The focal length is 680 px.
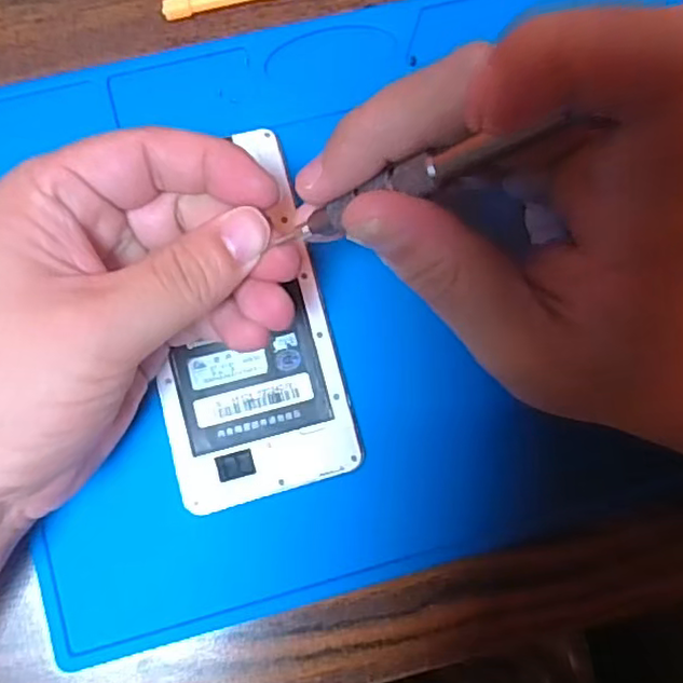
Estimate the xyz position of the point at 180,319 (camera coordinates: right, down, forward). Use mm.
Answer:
(-46, -6, 191)

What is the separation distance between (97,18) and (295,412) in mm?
185

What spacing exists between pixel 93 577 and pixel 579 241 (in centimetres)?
21.2

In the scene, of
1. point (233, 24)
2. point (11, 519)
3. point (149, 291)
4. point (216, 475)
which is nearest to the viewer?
point (149, 291)

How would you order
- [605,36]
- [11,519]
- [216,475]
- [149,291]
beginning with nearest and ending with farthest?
[605,36], [149,291], [11,519], [216,475]

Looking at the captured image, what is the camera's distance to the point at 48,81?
0.902 feet

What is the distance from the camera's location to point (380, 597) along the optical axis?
0.889 ft

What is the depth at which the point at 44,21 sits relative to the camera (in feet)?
0.91

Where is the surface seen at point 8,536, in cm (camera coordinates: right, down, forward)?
(-10.3, 6.0, 20.8)

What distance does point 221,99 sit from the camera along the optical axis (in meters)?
0.28

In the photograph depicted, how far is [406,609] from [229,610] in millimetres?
69

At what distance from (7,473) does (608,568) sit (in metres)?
0.23

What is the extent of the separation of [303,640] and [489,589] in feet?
0.25

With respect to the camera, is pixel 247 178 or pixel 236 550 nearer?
pixel 247 178

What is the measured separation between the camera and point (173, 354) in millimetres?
261

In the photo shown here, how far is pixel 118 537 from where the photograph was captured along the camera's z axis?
0.852ft

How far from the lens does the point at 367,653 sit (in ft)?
0.88

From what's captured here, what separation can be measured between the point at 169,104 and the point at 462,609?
0.24 metres

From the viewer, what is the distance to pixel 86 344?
0.574ft

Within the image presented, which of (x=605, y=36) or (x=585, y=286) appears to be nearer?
(x=605, y=36)

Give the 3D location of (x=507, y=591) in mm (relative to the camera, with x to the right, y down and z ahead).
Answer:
(66, 100, 279)

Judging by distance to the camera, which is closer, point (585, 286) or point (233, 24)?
point (585, 286)

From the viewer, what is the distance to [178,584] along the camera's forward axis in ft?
0.86
